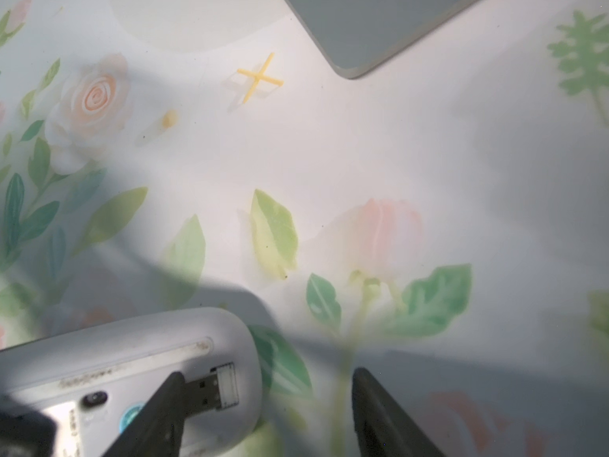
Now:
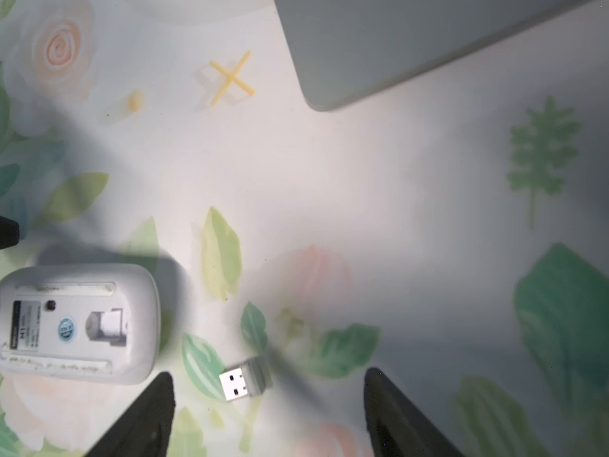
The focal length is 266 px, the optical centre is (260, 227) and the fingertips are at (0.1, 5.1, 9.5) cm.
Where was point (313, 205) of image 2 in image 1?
[363, 162]
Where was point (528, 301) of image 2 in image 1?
out of view
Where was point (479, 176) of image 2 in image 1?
[529, 93]
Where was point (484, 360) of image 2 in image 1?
out of view
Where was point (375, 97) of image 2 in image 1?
[403, 55]
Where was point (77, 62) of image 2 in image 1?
[112, 102]
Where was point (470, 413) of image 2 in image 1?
out of view
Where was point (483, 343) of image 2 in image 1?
[600, 251]
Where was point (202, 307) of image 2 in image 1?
[260, 291]
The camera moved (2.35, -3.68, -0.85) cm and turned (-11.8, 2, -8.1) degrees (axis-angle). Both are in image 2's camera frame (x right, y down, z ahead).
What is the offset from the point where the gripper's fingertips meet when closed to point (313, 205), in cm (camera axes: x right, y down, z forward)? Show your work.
In image 1: (363, 162)
Lens distortion: small
Without the rotation = (363, 162) rotated by (11.8, -2, 8.1) degrees = (372, 118)
Shift in y = 118 - 205 = -87 px
Pixels from centre = 118 - 227 = -109 px
Depth = (focal length * move down - pixels from centre * move ahead) / shift = (266 * (-3.68) - (-109) * (-0.85)) / (-87) = (-978.88 - 92.65) / (-87) = -1071.53 / (-87) = 12.3 cm
Right of the camera = (x - centre x) * depth / focal length = (313 - 260) * 12.3 / 266 = 2.5 cm
Down from the camera = (y - centre y) * depth / focal length = (205 - 227) * 12.3 / 266 = -1.0 cm
From the fingertips = (right, down, depth) - fingertips = (2.5, -1.0, 12.3) - (0.1, 5.1, 9.5) = (2.4, -6.1, 2.8) cm
Between the fingers? no
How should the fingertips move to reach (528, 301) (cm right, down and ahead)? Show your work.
In image 1: out of view, so can't triangulate
Depth ~ 10.0 cm
Right of the camera ~ 10.1 cm
Down from the camera ~ 2.6 cm
From the fingertips = (right, down, depth) - fingertips = (10.1, 2.6, 10.0) - (0.1, 5.1, 9.5) = (10.0, -2.5, 0.5) cm
Between the fingers? no
